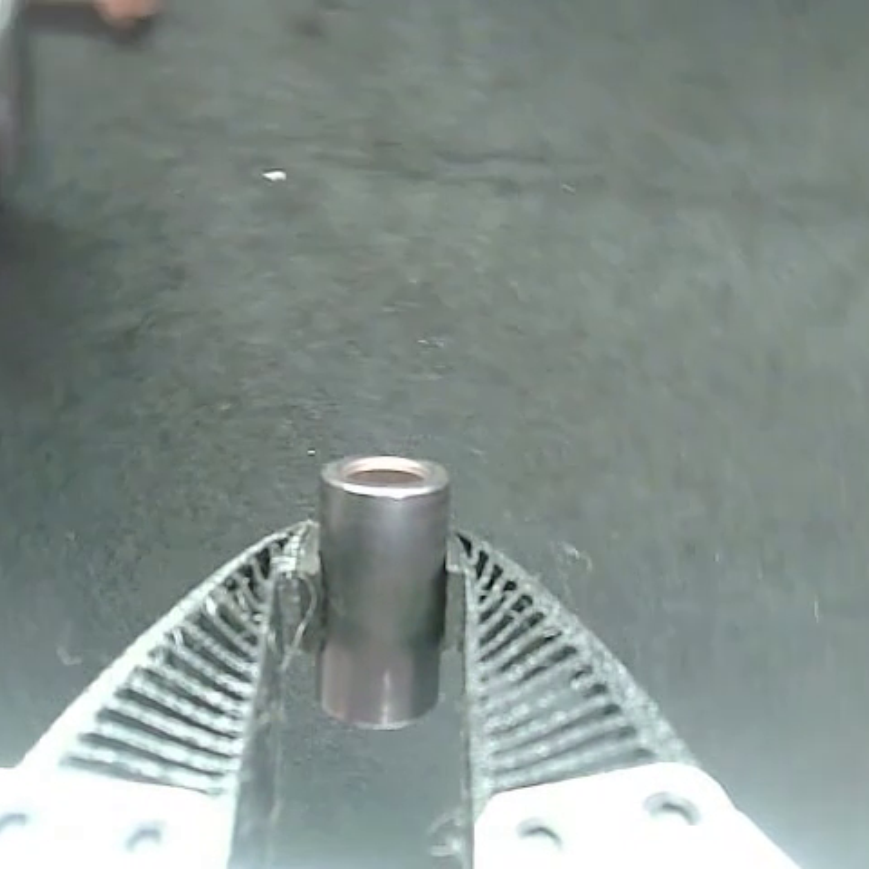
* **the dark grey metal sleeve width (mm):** 17
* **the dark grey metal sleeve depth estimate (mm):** 113
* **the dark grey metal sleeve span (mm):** 39
